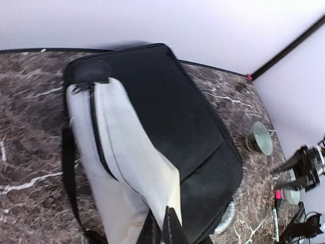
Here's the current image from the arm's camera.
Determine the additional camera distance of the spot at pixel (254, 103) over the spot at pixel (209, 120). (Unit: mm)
304 mm

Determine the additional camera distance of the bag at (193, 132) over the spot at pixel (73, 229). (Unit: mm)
113 mm

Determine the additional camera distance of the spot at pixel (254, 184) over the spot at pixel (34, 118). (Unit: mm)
197 mm

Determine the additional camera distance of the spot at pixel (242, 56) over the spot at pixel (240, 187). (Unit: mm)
224 mm

